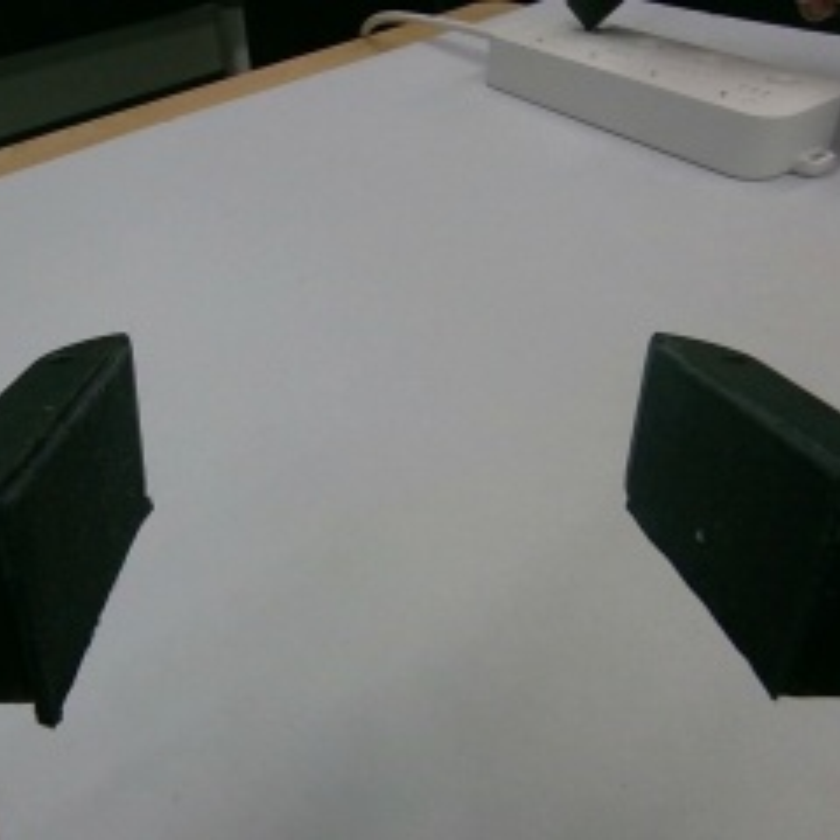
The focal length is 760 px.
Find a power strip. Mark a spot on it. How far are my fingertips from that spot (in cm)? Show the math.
Where the fingertips would meet: at (369, 387), depth ~ 10.8 cm
Power strip: at (740, 113), depth ~ 35.4 cm
Forward = object depth - fingertip depth = 35.4 - 10.8 = 24.6 cm
Right of the fingertips ~ 18.5 cm
Down from the fingertips ~ -13.9 cm
Straight-line distance = sqrt(forward**2 + right**2 + down**2) = sqrt(24.6**2 + 18.5**2 + (-13.9)**2) = 33.8 cm
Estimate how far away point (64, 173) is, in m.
0.434
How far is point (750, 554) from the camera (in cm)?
8.6
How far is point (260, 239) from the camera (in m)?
0.358
